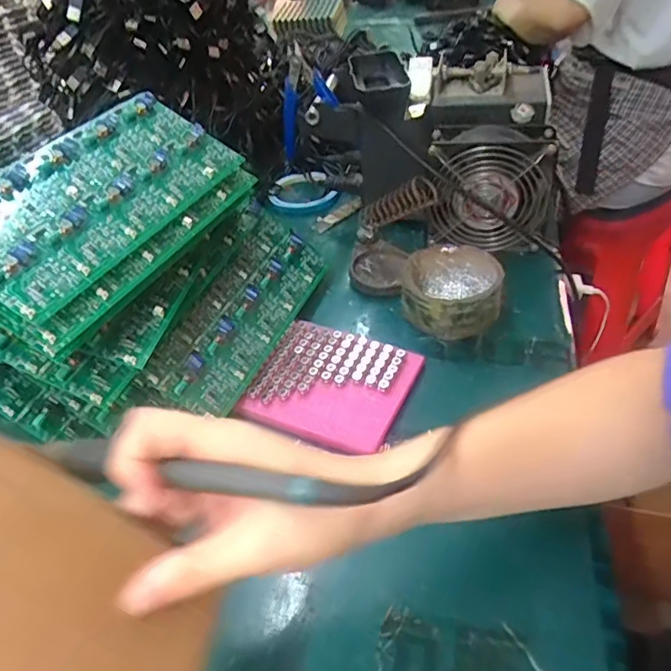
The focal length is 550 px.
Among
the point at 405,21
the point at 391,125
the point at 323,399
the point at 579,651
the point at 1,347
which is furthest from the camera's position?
the point at 405,21

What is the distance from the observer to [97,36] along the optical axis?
573mm

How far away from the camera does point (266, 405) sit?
0.435 m

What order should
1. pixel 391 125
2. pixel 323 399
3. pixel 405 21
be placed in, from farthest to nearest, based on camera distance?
pixel 405 21
pixel 391 125
pixel 323 399

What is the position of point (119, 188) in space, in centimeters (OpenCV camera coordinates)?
(-15.7, -10.7, 39.7)

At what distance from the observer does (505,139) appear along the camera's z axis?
497 millimetres

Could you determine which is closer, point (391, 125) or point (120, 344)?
point (120, 344)

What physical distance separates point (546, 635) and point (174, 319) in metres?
0.321

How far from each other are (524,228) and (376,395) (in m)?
0.252

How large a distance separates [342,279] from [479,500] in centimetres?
30.6

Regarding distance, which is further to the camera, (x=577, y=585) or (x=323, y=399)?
(x=323, y=399)

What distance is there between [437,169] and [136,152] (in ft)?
0.869

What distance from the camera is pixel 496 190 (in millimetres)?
516

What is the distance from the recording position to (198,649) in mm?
227

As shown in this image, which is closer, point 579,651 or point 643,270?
point 579,651

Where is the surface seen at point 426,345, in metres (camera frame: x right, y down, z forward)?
(0.081, 0.009, 0.488)

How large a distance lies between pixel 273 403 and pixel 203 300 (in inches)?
4.25

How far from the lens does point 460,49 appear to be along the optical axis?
0.845 meters

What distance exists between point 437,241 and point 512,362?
170 mm

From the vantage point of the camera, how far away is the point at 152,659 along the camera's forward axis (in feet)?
0.715

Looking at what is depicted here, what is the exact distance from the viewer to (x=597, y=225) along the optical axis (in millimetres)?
1022

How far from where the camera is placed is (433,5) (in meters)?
0.964

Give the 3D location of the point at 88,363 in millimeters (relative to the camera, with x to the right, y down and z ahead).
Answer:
(-173, 19, 381)
